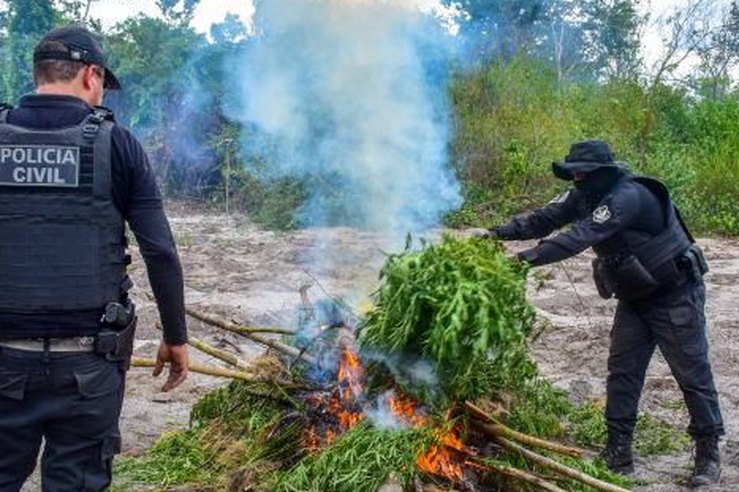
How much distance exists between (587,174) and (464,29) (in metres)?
7.75

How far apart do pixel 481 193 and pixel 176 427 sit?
8.46 m

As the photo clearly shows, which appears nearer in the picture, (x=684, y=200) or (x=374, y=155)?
(x=374, y=155)

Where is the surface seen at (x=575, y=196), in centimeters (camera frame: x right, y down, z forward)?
(127, -30, 520)

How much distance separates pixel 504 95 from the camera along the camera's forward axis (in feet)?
45.9

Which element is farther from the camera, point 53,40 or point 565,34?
point 565,34

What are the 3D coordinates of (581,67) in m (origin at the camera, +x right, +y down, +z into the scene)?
(5.14, -4.32, 20.62)

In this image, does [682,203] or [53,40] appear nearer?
[53,40]

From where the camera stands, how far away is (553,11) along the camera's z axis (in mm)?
18700

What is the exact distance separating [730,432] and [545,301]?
4.67 metres

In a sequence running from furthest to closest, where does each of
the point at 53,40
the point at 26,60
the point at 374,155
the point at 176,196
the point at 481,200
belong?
the point at 26,60
the point at 176,196
the point at 481,200
the point at 374,155
the point at 53,40

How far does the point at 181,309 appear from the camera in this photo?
10.4ft

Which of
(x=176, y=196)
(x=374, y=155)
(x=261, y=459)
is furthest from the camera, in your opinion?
(x=176, y=196)

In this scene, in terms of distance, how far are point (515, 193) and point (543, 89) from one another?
8.14 ft

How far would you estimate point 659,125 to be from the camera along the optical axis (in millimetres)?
17219

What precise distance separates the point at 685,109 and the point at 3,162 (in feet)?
55.5

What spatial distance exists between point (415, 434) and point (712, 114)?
44.9ft

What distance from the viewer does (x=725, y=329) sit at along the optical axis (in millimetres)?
8574

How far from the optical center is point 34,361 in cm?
293

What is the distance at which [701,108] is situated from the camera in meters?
16.6

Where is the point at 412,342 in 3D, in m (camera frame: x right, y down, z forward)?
(0.21, 0.47, 4.08)

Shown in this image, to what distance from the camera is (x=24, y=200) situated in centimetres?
295

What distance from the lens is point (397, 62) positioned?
7.64m
